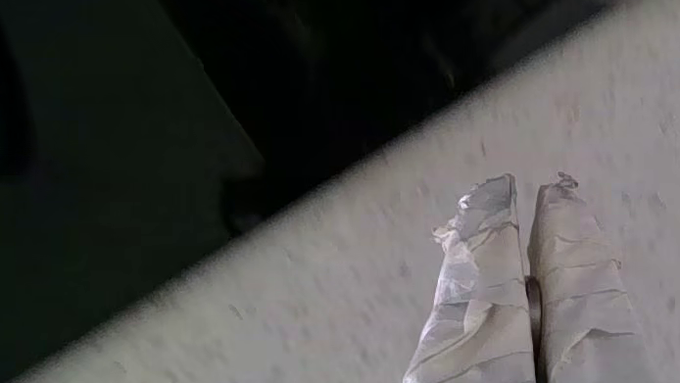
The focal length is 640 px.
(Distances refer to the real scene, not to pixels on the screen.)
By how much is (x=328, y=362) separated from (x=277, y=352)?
16mm

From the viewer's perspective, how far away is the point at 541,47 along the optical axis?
0.702 feet

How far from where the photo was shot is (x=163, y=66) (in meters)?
0.200

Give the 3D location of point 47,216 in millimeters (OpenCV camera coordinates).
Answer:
(-80, 8, 196)

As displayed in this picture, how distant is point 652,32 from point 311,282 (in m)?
0.150

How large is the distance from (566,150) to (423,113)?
0.173 ft

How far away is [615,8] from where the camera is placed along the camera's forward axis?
0.711ft

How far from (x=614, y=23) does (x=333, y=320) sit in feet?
0.468

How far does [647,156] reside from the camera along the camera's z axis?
218 mm

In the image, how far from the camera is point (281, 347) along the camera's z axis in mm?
204

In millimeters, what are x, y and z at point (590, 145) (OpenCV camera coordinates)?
(89, -17, 216)

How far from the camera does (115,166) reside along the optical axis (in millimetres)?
198

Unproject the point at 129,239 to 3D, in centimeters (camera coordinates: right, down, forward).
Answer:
(-6.0, 1.4, 19.8)

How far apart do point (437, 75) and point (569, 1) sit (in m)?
0.056

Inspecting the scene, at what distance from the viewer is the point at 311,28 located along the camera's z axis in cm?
20.5

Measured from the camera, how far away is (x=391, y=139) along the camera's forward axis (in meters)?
0.209

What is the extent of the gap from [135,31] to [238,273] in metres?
0.076

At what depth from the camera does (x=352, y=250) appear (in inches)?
8.16
